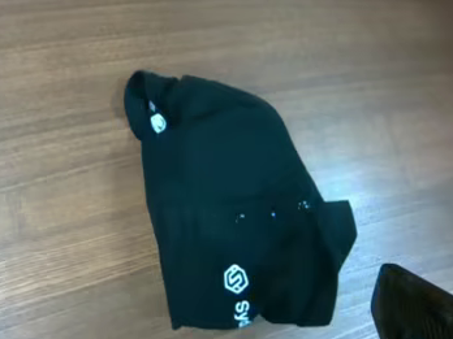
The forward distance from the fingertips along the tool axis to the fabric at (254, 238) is 22.7 cm.
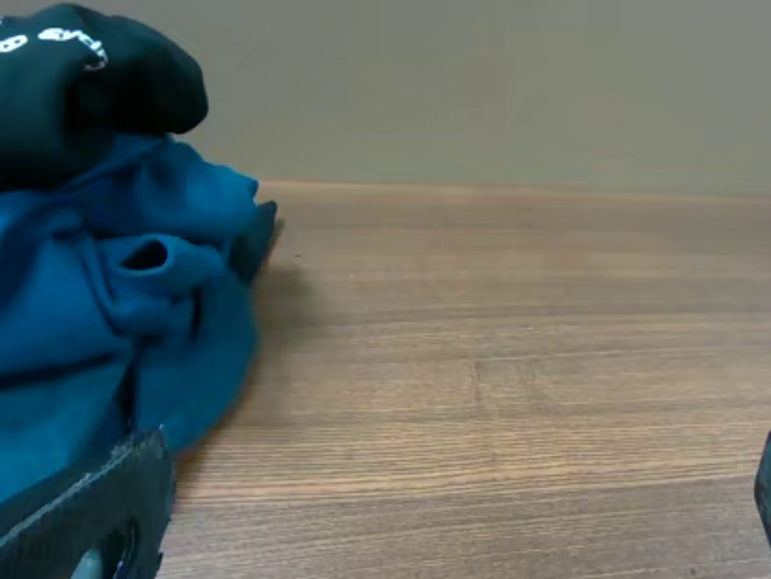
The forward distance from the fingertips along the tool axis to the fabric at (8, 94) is 16.8 cm.
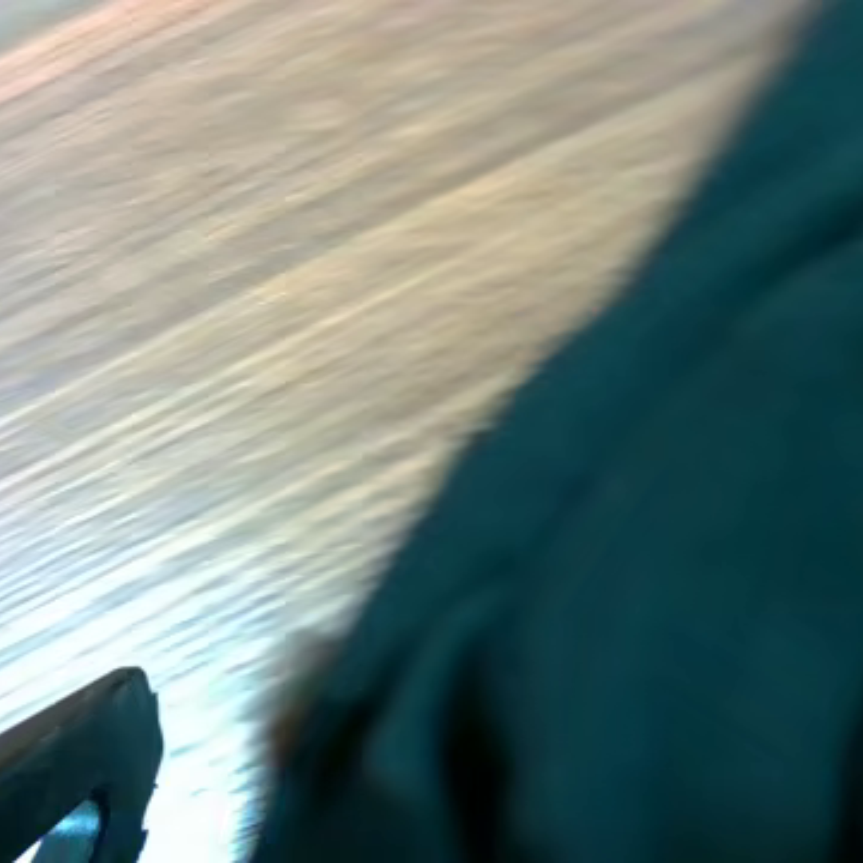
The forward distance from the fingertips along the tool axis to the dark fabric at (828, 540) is 2.5 cm.
